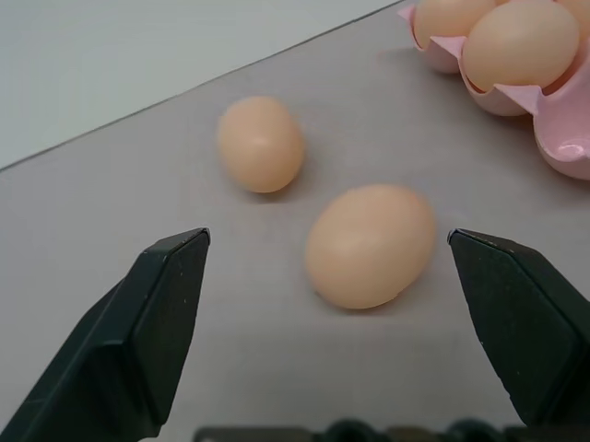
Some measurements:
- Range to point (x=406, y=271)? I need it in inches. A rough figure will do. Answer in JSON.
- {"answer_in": 5}
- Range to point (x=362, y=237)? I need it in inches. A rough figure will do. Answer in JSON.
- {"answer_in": 5}
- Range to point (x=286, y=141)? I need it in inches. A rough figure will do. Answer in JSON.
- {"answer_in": 6}
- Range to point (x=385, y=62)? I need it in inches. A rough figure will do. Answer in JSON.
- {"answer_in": 9}
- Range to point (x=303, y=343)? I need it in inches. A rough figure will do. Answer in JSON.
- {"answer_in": 5}
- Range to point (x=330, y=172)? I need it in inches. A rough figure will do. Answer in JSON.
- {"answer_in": 7}
